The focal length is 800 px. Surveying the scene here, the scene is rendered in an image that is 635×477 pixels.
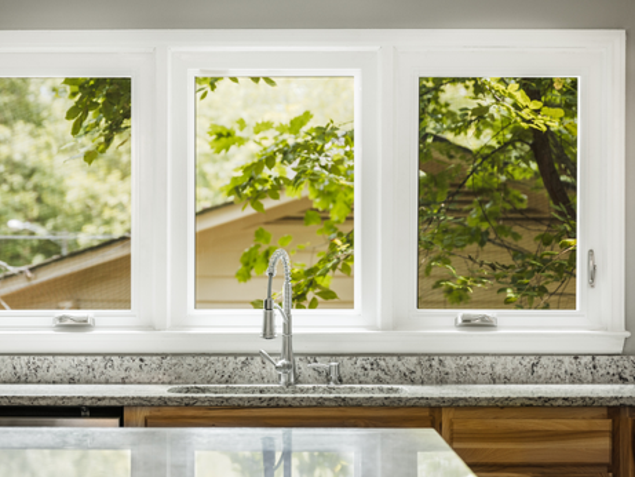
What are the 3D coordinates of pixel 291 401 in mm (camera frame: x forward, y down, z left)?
(2564, 528, 85)

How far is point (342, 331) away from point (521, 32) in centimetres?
133

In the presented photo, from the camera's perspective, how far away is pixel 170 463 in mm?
1509

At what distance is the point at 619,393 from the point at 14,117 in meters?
2.44

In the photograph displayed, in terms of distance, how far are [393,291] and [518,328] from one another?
51cm

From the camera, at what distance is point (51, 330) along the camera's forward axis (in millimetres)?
3039

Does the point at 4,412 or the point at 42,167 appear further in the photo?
the point at 42,167

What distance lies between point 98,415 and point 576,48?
7.28 feet

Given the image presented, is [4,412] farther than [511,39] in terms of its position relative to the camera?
No

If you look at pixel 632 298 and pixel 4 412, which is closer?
pixel 4 412

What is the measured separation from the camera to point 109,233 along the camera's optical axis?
3.09m

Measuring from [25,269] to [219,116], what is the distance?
98 centimetres

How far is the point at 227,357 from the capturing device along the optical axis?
299 cm

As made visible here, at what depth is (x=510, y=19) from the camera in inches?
122

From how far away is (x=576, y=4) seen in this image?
122 inches

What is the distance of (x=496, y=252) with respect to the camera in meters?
3.17

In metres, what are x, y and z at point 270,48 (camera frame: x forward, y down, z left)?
(3.06, -0.73, 0.18)

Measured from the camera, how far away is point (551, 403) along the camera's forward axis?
2626 mm

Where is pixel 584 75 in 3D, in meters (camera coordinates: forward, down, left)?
(3.14, -0.63, -1.03)

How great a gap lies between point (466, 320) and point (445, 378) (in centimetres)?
24

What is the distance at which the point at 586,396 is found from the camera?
264cm
